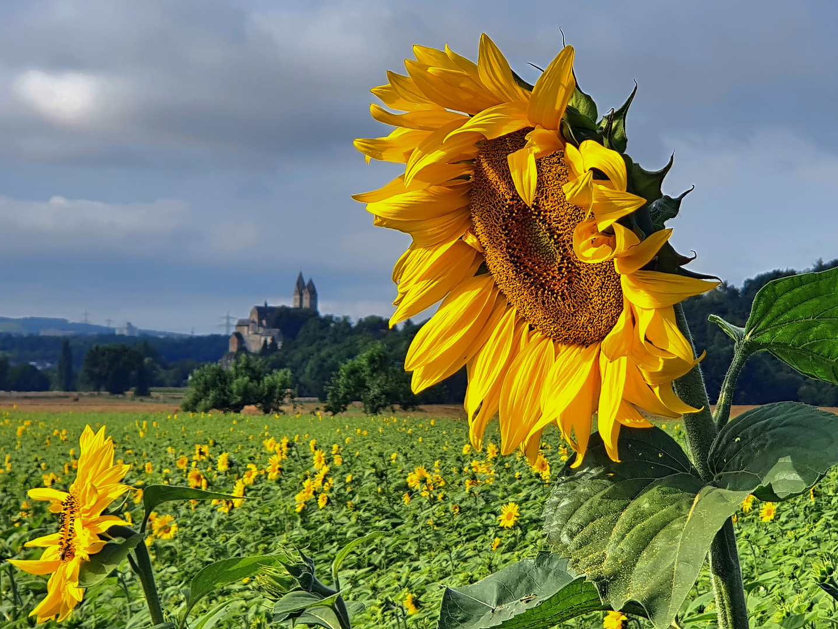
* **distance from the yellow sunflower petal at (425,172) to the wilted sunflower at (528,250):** 0.075m.
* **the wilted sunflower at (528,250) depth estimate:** 0.530m.
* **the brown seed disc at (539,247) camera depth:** 0.524m.
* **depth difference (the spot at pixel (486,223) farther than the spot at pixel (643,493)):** 0.093m.
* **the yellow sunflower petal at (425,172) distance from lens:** 0.538m.
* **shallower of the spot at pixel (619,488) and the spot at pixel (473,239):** The spot at pixel (619,488).
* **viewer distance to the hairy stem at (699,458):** 0.492m.
